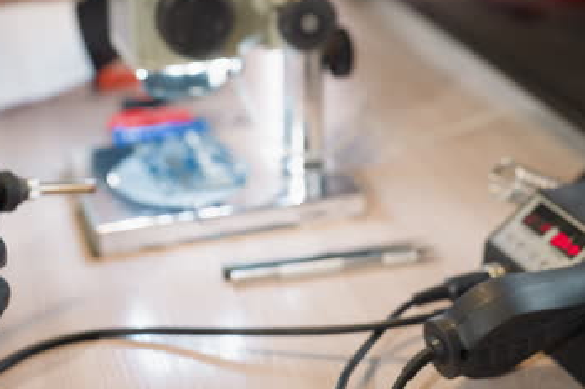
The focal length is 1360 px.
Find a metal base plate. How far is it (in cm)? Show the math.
Pixel: (212, 220)
Edge pixels: (84, 220), (362, 200)
Span in the image = √((362 − 84)² + (220 − 200)²) = 279 px
True span ≈ 21.7 cm
Depth = focal length × true span ÷ span in the image = 1360 × 21.7 ÷ 279 = 105.8 cm
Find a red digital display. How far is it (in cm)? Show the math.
Pixel: (557, 230)
Edge pixels: (528, 213), (584, 247)
Span in the image = √((584 − 528)² + (247 − 213)²) = 66 px
True span ≈ 4.4 cm
Depth = focal length × true span ÷ span in the image = 1360 × 4.4 ÷ 66 = 90.7 cm
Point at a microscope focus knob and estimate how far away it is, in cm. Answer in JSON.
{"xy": [195, 19], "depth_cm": 98.4}
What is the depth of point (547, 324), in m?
0.84
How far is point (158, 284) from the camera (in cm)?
99.9
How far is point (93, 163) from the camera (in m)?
1.12
